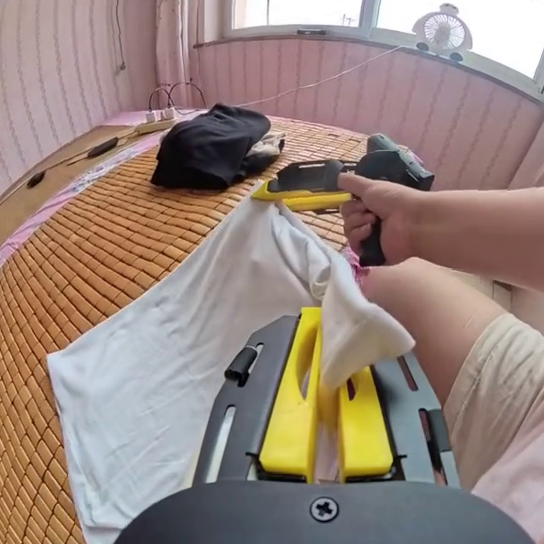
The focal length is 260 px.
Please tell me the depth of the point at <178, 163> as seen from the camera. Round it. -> Around 0.70 m.
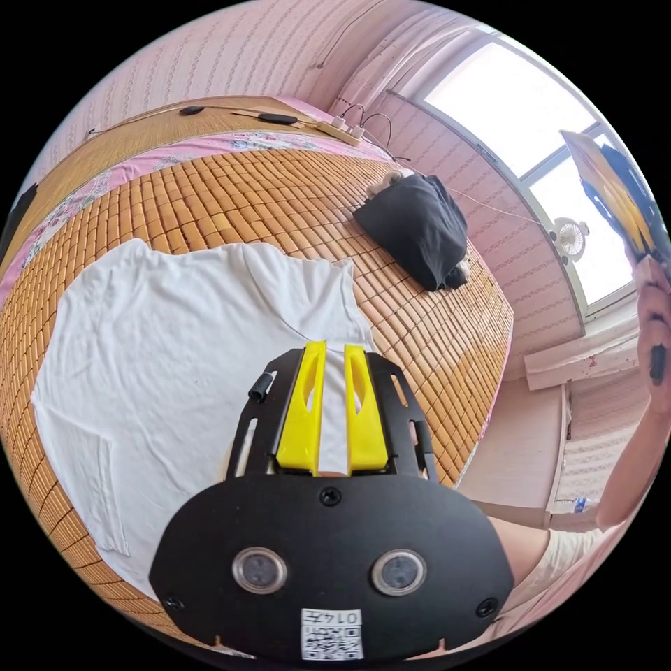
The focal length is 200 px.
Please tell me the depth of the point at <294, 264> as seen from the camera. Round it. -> Around 0.28 m.
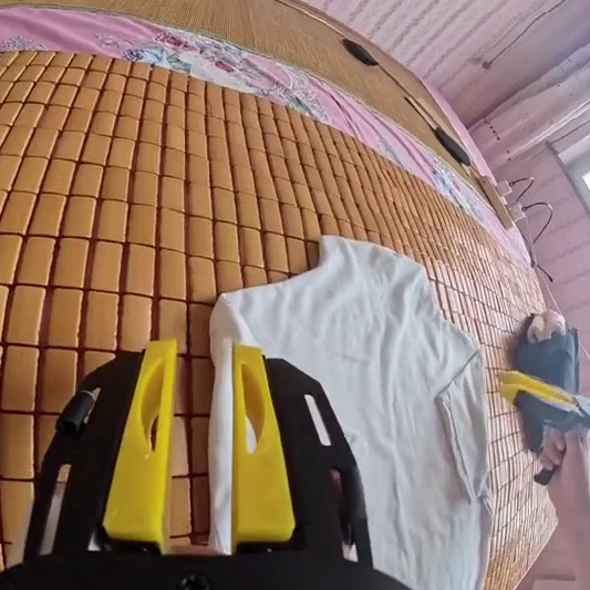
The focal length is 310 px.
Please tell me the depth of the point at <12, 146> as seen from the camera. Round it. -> Around 0.18 m.
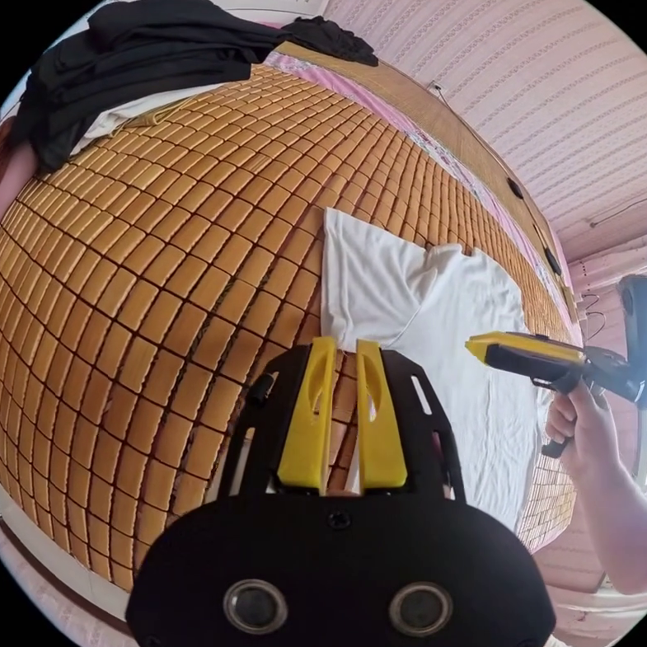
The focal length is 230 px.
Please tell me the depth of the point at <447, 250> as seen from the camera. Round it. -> Around 0.35 m.
